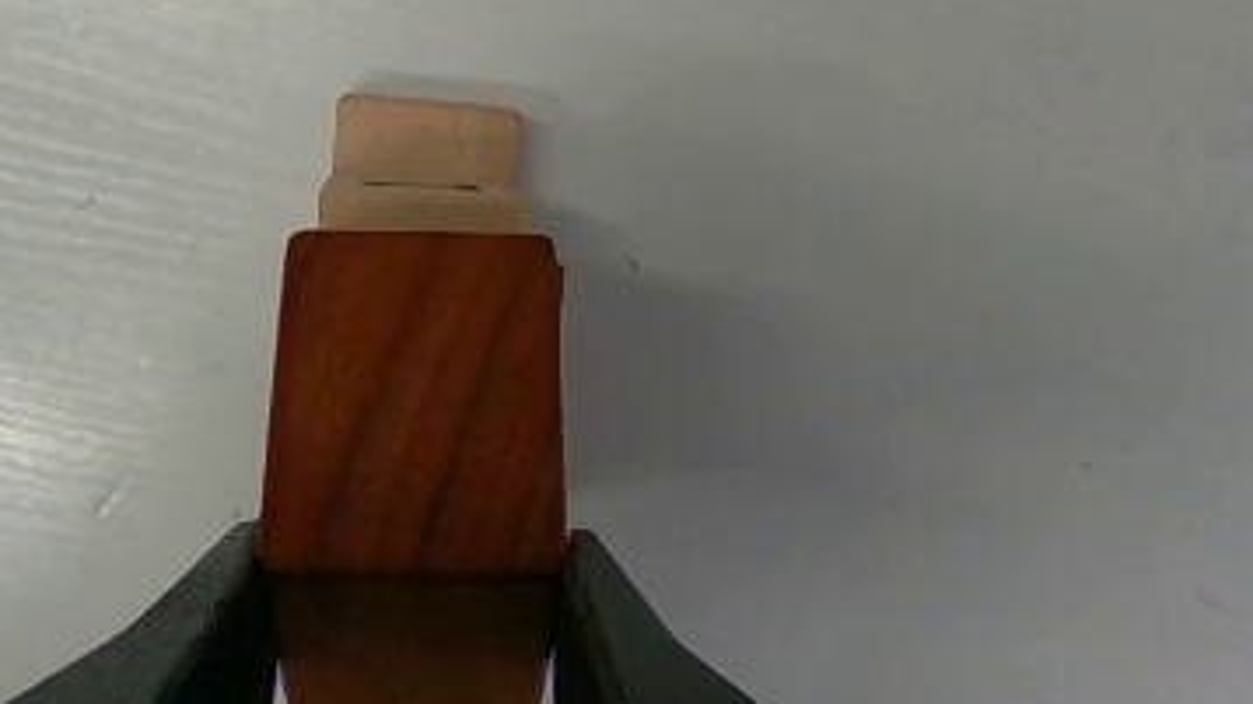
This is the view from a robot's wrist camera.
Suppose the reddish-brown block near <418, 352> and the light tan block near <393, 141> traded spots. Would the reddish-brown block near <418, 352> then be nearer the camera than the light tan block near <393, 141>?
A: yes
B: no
B
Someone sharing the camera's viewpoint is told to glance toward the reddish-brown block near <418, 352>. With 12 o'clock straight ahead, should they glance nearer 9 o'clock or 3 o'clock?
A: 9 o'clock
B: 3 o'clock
A
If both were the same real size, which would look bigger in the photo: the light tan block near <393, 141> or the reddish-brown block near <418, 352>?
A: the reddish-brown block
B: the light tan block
A
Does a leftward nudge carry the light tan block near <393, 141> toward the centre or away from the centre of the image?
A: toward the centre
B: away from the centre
B
